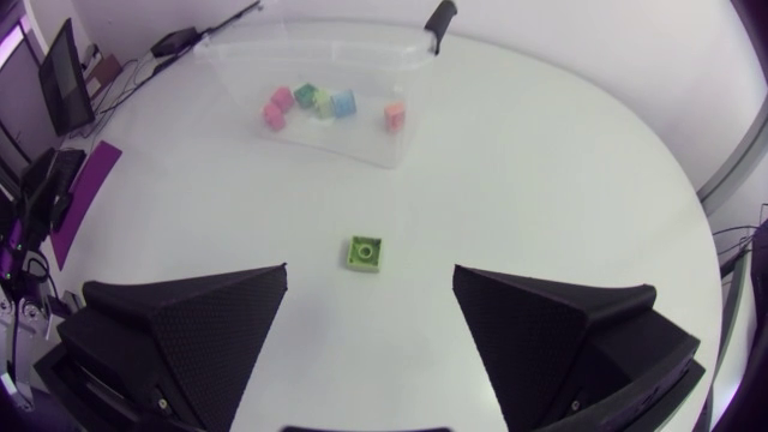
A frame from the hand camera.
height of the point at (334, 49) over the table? approx. 17.4 centimetres
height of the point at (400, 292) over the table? approx. 0.0 centimetres
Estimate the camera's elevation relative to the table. approx. 27.6 centimetres
